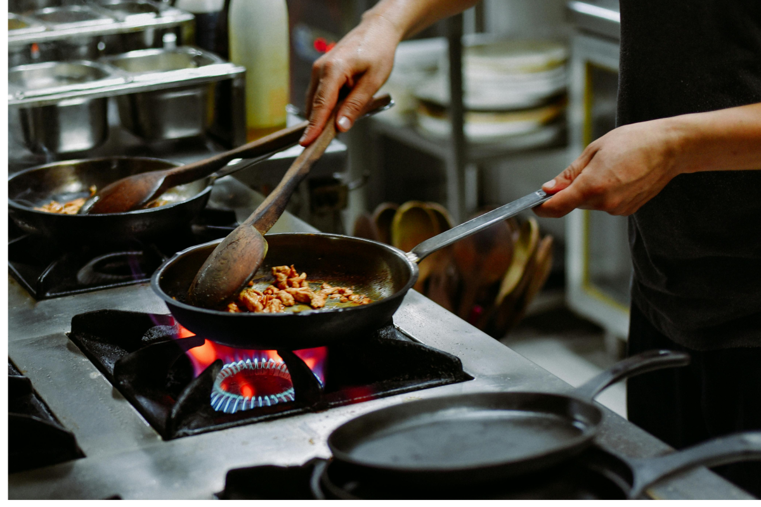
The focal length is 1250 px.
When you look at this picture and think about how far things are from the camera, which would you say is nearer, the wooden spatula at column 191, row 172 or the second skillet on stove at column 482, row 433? the second skillet on stove
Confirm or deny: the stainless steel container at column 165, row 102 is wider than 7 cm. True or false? true
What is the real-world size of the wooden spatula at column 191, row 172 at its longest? around 40 cm
